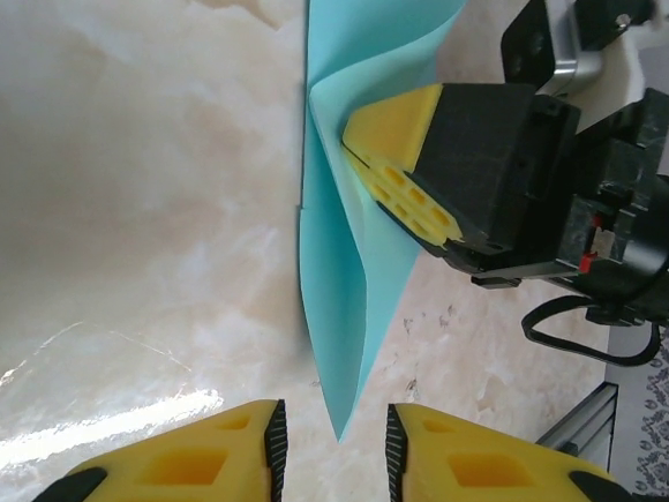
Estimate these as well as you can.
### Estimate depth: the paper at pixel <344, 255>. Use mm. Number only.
199

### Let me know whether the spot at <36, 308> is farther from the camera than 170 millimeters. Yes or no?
No.

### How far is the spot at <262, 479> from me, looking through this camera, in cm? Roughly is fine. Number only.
7

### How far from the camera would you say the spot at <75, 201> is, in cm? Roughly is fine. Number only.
12

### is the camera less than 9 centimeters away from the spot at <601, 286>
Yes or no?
No.

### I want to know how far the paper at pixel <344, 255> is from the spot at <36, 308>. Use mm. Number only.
117

